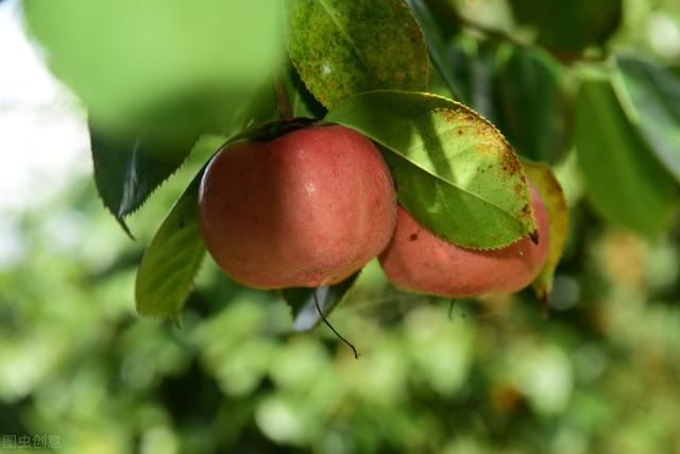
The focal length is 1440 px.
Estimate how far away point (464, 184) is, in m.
0.396
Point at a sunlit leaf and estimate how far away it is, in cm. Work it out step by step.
Location: (445, 166)
Edge pixels: (356, 96), (528, 234)
Span in the image = √((528 - 356)² + (234 - 96)²) = 221 px
Physical span ≈ 6.1 cm
Distance from the camera = focal length · physical span / span in the image = 1440 · 6.1 / 221 = 39.7 cm
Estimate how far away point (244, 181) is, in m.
0.379
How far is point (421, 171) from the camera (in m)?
0.400
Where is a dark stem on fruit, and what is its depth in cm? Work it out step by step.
Location: (330, 326)
Edge pixels: (311, 289), (357, 358)
Span in the image = √((357 - 311)² + (358 - 289)²) = 83 px
Physical span ≈ 2.6 cm
Distance from the camera = focal length · physical span / span in the image = 1440 · 2.6 / 83 = 45.1 cm
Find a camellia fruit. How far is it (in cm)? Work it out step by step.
Location: (296, 208)
Edge pixels: (201, 225), (392, 189)
Span in the image = √((392 - 201)² + (225 - 189)²) = 194 px
Physical span ≈ 5.2 cm
Distance from the camera = focal length · physical span / span in the image = 1440 · 5.2 / 194 = 38.6 cm
